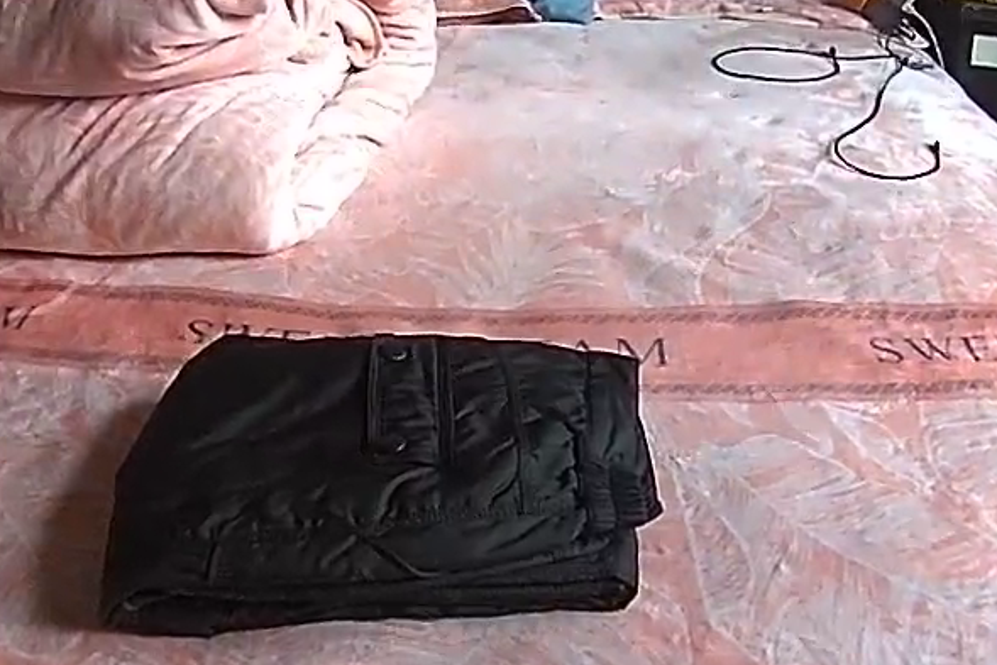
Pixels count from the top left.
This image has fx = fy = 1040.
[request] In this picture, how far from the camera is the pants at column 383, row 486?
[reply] 60.5 cm
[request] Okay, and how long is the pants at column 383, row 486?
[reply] 33.9 cm
